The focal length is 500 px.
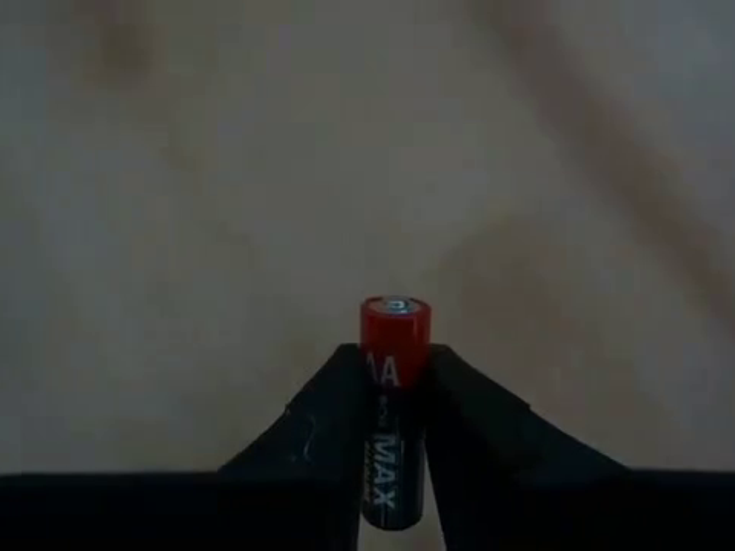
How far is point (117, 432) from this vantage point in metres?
0.14

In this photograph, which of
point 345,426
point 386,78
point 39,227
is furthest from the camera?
point 386,78

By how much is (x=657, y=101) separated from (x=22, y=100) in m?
0.23

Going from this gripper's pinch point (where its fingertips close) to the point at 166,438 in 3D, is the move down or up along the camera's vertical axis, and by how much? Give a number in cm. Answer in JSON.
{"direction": "down", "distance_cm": 3.0}

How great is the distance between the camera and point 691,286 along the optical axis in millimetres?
175

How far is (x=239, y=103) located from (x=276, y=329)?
0.08 m

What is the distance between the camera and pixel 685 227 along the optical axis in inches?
7.04

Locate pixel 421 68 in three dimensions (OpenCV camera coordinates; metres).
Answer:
(0.019, -0.074, 0.179)

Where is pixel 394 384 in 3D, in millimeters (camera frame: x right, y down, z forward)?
(5, 20, 92)

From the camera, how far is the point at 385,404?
0.302 feet

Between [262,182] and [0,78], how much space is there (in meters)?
0.10

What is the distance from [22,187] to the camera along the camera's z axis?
0.505 ft

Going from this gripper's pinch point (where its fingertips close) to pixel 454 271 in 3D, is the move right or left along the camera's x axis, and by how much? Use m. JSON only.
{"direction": "right", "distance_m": 0.023}

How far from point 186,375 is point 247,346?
0.81 inches

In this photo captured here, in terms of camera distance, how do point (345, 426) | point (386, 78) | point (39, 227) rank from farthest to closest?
point (386, 78), point (39, 227), point (345, 426)

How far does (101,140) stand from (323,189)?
7.6cm

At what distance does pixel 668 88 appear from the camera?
7.44 inches

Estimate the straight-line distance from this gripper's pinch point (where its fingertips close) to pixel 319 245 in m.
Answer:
0.06

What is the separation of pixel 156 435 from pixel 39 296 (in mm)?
57

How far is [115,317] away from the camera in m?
0.15

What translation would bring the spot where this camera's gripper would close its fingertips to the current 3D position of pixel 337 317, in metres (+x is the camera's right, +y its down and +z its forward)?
(-0.015, -0.006, 0.049)

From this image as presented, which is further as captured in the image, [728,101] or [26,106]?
[728,101]

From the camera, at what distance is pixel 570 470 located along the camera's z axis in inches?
2.23

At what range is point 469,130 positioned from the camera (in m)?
0.18

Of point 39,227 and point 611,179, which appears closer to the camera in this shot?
point 39,227

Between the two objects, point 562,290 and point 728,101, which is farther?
point 728,101

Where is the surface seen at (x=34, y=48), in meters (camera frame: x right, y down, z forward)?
(-0.114, -0.078, 0.163)
